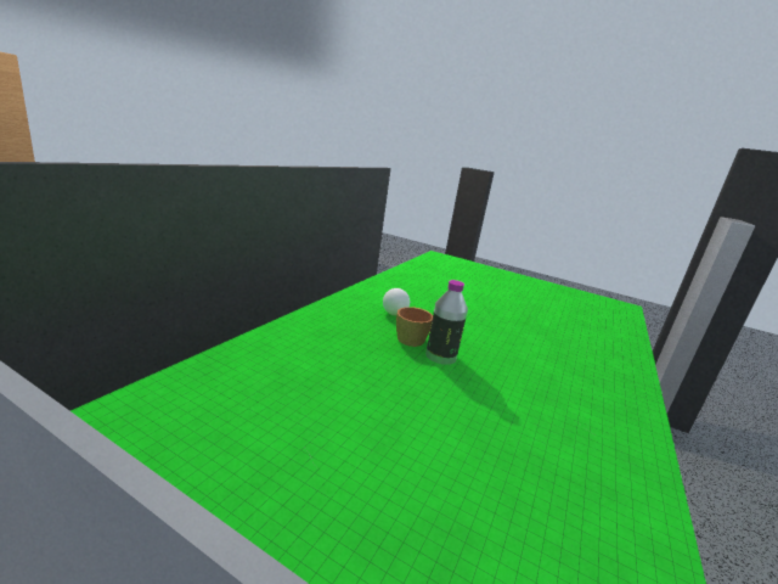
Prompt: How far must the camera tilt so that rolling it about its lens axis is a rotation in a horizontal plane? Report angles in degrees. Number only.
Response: 69

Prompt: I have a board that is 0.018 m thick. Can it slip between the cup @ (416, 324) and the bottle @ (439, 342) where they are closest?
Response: no

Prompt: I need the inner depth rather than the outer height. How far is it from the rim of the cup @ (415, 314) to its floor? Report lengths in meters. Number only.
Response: 0.058

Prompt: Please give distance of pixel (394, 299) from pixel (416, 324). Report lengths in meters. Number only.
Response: 0.142

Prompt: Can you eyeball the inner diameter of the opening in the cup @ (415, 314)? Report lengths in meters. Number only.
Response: 0.070

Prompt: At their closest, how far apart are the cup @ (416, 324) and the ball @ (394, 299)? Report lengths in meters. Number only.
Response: 0.058

